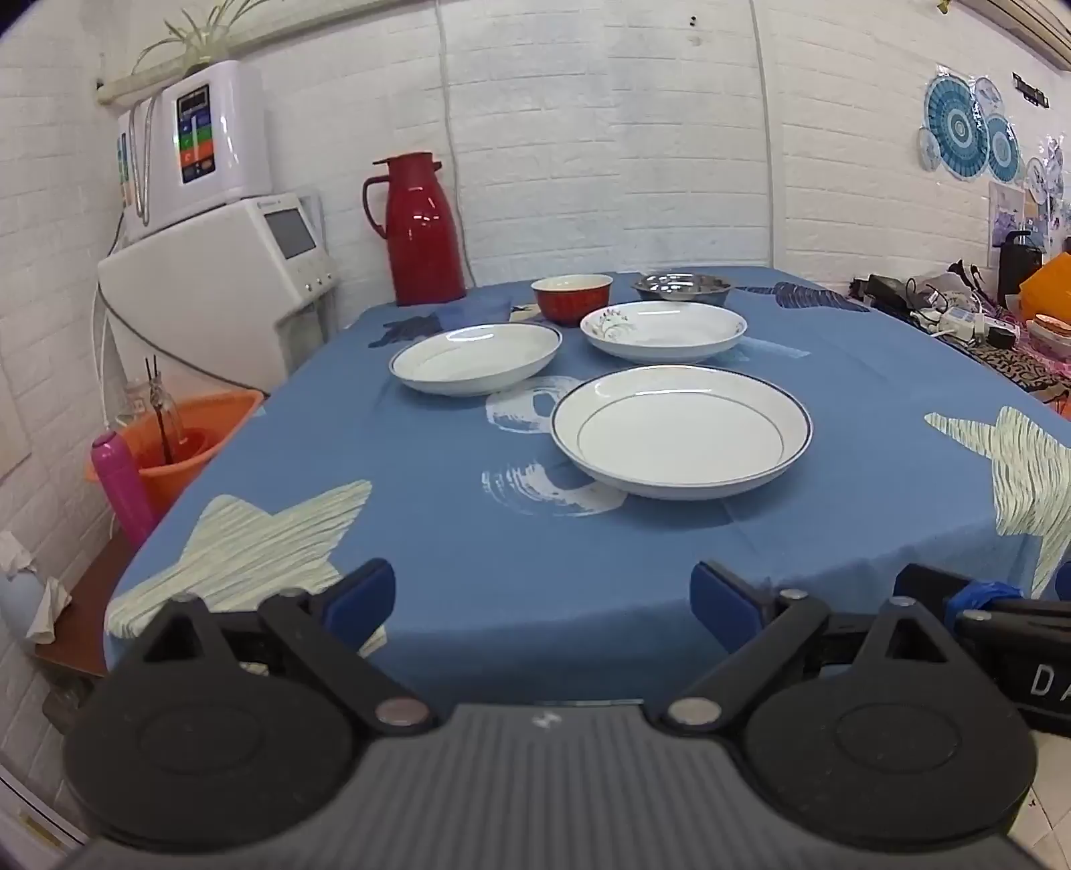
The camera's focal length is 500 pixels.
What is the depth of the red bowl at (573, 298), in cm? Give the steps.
Real span ≈ 9.1 cm
Opposite edges: (536, 300), (608, 300)
Apparent span = 608 - 536 = 72 px
Distance from the camera = focal length · real span / apparent span = 500 · 9.1 / 72 = 63.2 cm
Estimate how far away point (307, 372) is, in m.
0.601
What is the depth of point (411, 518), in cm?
30.4
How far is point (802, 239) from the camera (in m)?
0.976
